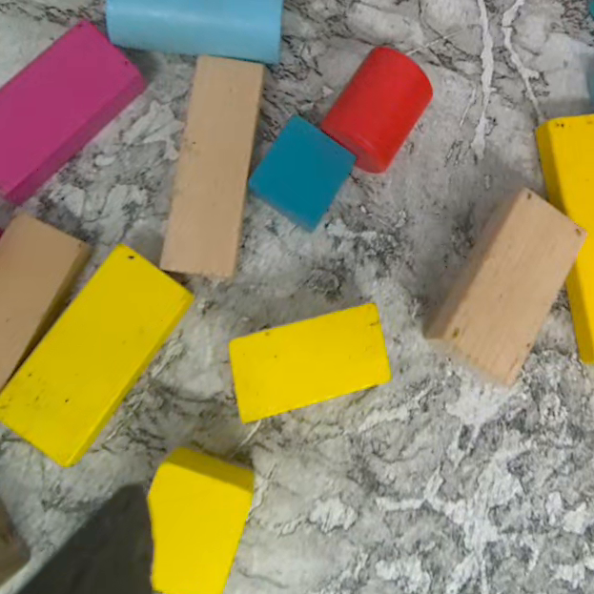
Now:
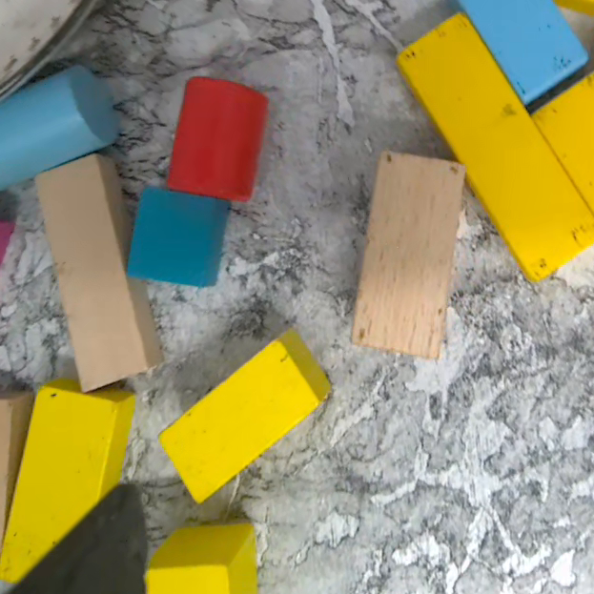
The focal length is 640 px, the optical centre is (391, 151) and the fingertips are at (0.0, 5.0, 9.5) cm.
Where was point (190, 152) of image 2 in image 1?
[353, 106]
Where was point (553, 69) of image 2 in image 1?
out of view
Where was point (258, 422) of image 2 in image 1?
[327, 372]
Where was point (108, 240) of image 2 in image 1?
[244, 144]
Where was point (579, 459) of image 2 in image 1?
[572, 543]
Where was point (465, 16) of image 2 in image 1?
out of view
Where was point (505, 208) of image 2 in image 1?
[593, 288]
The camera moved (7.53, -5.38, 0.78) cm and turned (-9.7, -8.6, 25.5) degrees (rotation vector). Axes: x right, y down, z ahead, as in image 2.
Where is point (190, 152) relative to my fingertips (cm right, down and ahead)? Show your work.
Match in image 1: (353, 106)
Lens distortion: small
With the camera's turn undone = (353, 106) rotated by (9.7, 8.6, -25.5) degrees = (406, -2)
Parallax in x = 406 − 190 = 216 px
Pixels from centre = 406 − 391 = 15 px
Depth = (focal length × move right − pixels from centre × move ahead) ÷ parallax = (640 × 7.53 − 15 × 0.78) ÷ 216 = (4819.2 − 11.7) ÷ 216 = 4807.5 ÷ 216 = 22.3 cm
Right of the camera = (x − centre x) × depth ÷ focal length = (190 − 391) × 22.3 ÷ 640 = -7.0 cm
Down from the camera = (y − centre y) × depth ÷ focal length = (152 − 151) × 22.3 ÷ 640 = 0.0 cm
Offset = (right, down, depth) − fingertips = (-7.0, 0.0, 22.3) − (0.0, 5.0, 9.5) = (-7.0, -5.0, 12.8) cm
Would the fingertips close on that exact spot? no
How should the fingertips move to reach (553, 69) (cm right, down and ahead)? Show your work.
Match in image 1: out of view, so can't triangulate
Depth ≈ 22.3 cm
Right of the camera ≈ 5.6 cm
Down from the camera ≈ -2.7 cm
Offset = (right, down, depth) − fingertips = (5.6, -2.7, 22.3) − (0.0, 5.0, 9.5) = (5.6, -7.7, 12.8) cm
Would the fingertips close on that exact spot? no
